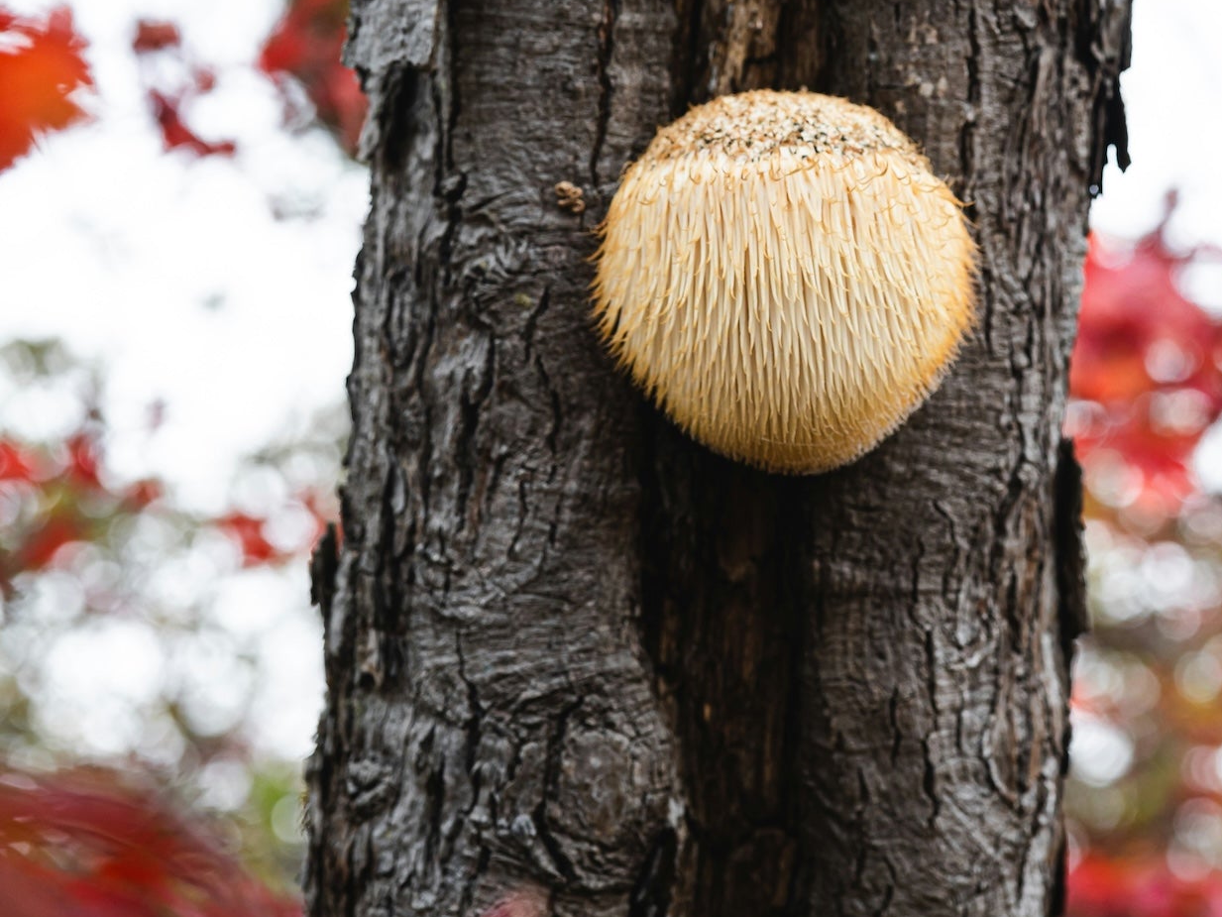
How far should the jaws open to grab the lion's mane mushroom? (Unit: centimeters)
11.2
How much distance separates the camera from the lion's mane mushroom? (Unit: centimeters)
49.6
